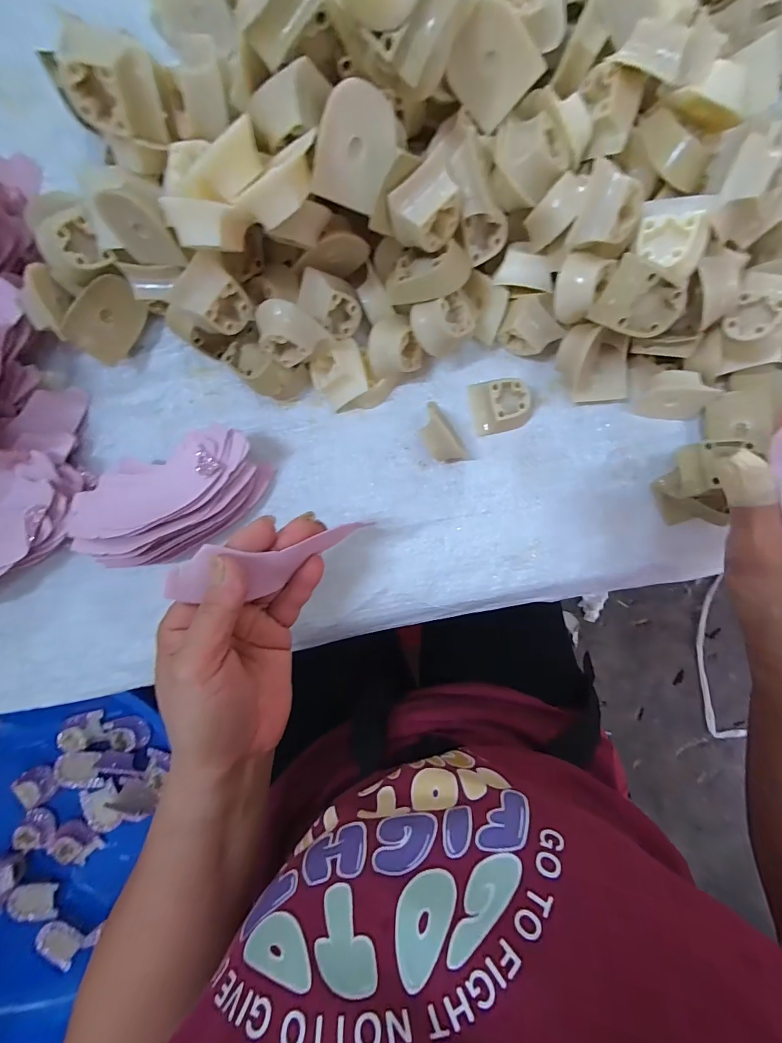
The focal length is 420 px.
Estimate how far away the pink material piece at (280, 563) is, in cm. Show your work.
Edge pixels: (165, 596), (371, 524)
Physical size ≈ 13.0 cm
Apparent size = √((371 - 165)² + (596 - 524)²) = 218 px
Depth = focal length · physical size / apparent size = 420 · 13.0 / 218 = 25.0 cm
